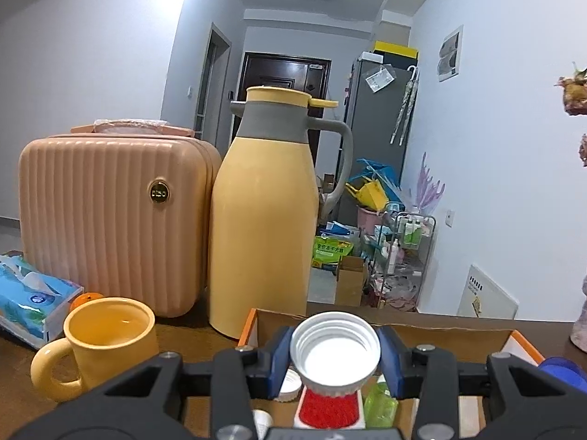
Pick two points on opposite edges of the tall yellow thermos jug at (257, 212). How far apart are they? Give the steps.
Actual size ≈ 13.3 cm
Opposite edges: (211, 202), (315, 225)
Apparent size = √((315 - 211)² + (225 - 202)²) = 107 px
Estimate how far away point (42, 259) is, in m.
0.37
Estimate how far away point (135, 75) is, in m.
2.11
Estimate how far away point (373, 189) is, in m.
2.62
